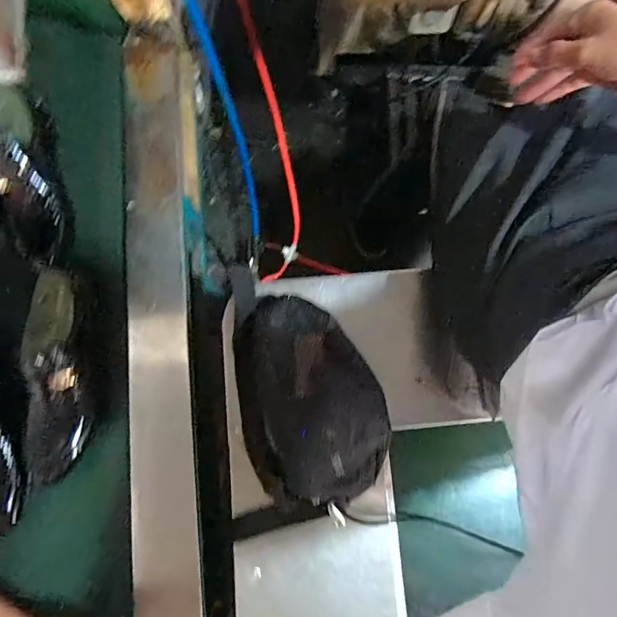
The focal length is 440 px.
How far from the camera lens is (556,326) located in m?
0.399

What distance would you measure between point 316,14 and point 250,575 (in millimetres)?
1344

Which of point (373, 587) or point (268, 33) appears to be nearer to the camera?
point (373, 587)

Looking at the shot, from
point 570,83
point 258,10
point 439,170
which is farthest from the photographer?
point 258,10

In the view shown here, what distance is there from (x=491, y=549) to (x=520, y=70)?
0.611 meters

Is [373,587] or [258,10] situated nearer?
[373,587]

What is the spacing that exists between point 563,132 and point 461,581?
591 millimetres

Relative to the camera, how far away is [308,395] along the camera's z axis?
21.62 inches

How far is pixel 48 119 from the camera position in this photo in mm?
638

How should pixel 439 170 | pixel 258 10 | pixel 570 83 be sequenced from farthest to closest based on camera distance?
pixel 258 10 → pixel 439 170 → pixel 570 83

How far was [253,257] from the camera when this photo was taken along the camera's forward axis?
98.1 cm

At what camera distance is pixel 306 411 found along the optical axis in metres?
0.549

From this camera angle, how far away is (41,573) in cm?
54.4

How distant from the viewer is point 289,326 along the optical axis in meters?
0.582

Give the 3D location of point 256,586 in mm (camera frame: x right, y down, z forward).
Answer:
(-64, 344, 547)

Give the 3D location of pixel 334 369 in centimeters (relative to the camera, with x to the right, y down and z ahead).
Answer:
(3.2, 7.6, 55.7)

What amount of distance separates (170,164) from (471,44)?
3.245 feet

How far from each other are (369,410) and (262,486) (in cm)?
17.4

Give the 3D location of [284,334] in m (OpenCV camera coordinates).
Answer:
(-0.031, 0.035, 0.587)

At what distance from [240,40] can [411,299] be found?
2.873 feet

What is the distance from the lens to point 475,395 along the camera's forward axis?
584mm

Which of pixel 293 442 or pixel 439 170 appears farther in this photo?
pixel 439 170

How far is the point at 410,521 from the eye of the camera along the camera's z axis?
0.591 metres
